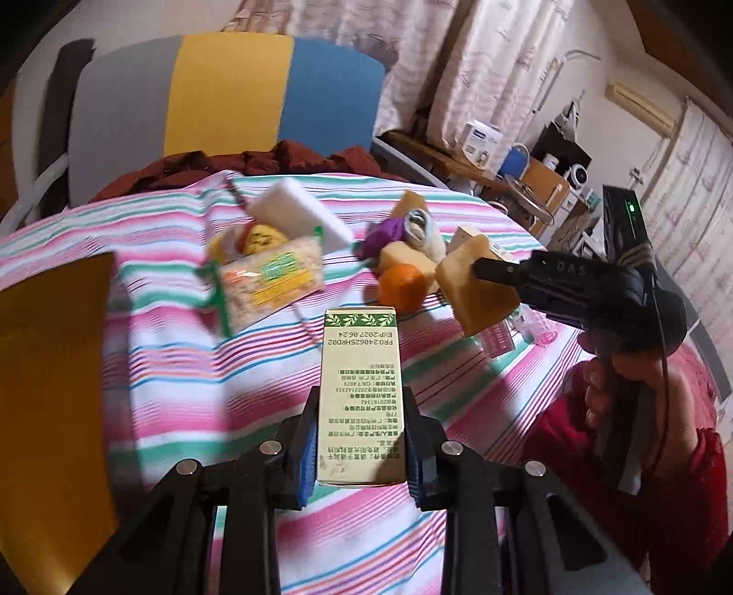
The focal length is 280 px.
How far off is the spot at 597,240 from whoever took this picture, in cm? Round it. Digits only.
185

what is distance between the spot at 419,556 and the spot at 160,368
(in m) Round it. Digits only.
0.22

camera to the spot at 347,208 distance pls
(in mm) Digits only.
422

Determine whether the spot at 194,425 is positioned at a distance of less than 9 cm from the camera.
no

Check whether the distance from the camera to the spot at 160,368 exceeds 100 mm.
yes

